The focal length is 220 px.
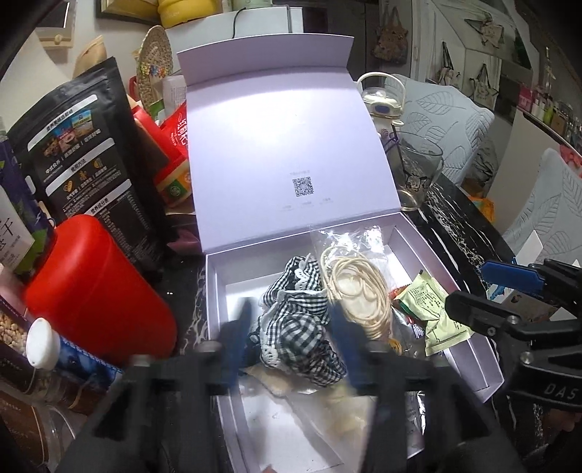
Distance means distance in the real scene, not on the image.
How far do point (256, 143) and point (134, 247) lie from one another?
0.176 metres

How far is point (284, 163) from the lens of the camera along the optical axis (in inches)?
8.67

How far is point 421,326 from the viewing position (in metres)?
0.143

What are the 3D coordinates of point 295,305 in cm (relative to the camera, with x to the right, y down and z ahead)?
(0.4, 4.5, 16.4)

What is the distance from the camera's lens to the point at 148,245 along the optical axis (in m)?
0.224

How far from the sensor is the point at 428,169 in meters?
0.255

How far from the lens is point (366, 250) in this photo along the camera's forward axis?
205 millimetres

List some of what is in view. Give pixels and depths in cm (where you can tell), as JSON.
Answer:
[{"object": "black-and-white checked cloth", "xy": [298, 327], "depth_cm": 12.2}, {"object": "green sachet", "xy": [429, 309], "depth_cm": 14.3}, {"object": "open lilac box", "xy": [214, 287], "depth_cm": 20.6}, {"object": "red canister", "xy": [91, 287]}]

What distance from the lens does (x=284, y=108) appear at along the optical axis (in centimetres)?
22.4

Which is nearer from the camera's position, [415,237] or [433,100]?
[415,237]

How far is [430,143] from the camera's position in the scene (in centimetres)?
27.7

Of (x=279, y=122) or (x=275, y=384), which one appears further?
(x=279, y=122)

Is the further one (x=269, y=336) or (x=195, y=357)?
(x=269, y=336)

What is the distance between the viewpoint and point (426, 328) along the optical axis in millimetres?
135

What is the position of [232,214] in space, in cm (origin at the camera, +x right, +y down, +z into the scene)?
(-5.6, -3.0, 21.2)

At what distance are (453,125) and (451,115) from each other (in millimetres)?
38

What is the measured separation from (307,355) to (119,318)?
140 mm

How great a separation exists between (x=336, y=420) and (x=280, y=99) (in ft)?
1.027
